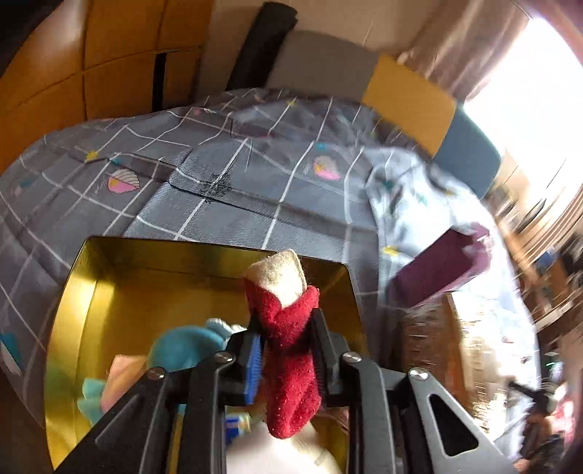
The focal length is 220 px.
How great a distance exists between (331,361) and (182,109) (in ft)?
1.967

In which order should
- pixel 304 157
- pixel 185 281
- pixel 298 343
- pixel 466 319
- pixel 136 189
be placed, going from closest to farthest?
pixel 298 343 → pixel 466 319 → pixel 185 281 → pixel 136 189 → pixel 304 157

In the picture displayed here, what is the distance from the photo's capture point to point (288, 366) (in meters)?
0.098

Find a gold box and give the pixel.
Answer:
[91, 292]

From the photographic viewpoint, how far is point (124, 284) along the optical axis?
198 mm

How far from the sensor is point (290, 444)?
0.387 feet

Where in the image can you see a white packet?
(292, 452)

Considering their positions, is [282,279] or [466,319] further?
[466,319]

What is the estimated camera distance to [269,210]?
31.5 centimetres

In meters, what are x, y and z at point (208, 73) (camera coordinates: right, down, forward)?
(-0.439, -1.030, 0.906)

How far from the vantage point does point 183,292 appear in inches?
8.42

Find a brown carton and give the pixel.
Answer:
(430, 350)

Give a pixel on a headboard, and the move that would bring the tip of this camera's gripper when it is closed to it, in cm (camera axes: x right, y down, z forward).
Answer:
(401, 91), offset (45.4, -67.7, 49.0)

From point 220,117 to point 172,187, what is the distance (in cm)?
25.0

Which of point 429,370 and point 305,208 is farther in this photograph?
point 305,208

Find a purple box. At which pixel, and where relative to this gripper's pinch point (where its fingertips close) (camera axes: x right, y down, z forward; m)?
[441, 270], offset (0.198, -0.015, 0.105)

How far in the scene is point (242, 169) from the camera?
0.346m

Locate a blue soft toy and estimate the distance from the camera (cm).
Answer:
(182, 346), 13.2 cm

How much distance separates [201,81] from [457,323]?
4.862ft

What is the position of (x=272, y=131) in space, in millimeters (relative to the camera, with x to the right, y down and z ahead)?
(-32, -275, 444)

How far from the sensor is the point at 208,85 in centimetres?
96.3

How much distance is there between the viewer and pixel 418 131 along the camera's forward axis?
2.266 ft

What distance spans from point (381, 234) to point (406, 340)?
0.203 meters
